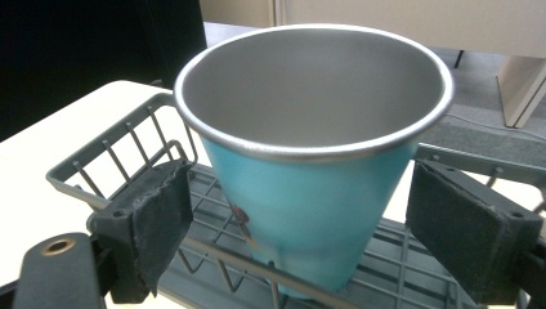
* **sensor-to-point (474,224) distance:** 6.9 centimeters.
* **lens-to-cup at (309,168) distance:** 6.8 centimeters.
